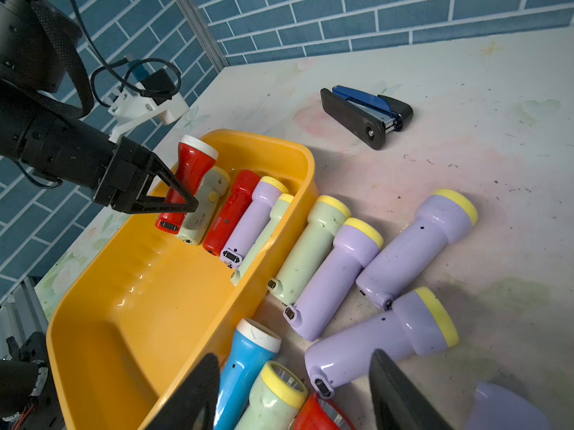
range to pixel x=240, y=268	28 cm
range to pixel x=466, y=390	19 cm
range to pixel x=341, y=112	39 cm
range to pixel x=401, y=96	39 cm
